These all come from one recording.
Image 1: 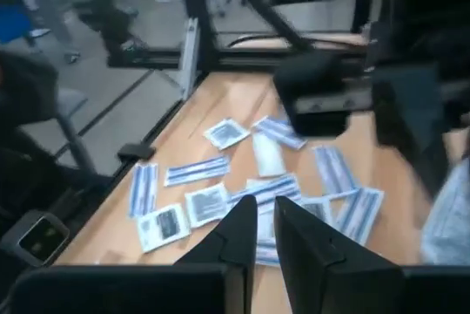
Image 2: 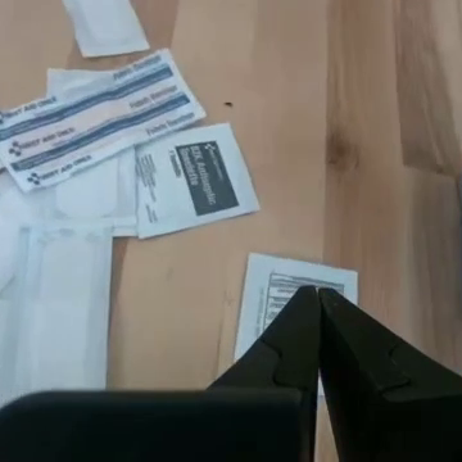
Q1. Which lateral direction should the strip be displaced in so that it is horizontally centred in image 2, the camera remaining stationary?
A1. Right

